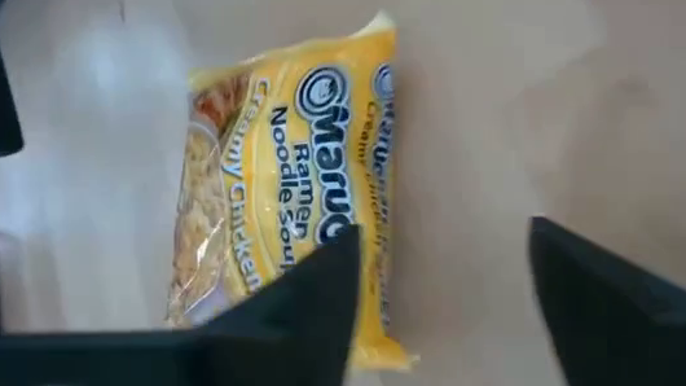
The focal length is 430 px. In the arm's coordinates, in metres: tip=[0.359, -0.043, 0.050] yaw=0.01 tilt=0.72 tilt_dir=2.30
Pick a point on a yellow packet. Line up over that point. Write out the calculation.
Yellow packet: at (286, 176)
Going straight down, the gripper lands at: (501, 246)
Error right in the image ≈ -0.064 m
Error up in the image ≈ 0.025 m
Image right, in the arm's axes = (cos(yaw), sin(yaw)) = (cos(0.01), sin(0.01)) = (1.000, 0.010)
Image up, in the arm's axes = (-sin(yaw), cos(yaw)) = (-0.010, 1.000)
Move = error right × image right + error up × image up = -0.064 × (1.000, 0.010) + 0.025 × (-0.010, 1.000) = (-0.064, 0.024) m
New position = tip + move = (0.359, -0.043) + (-0.064, 0.024) = (0.295, -0.019) m
Distance to move = √((-0.064)² + 0.024²) = 0.068 m
Lined up before the move (within 0.02 m)? 0.068 ≥ 0.02, so no
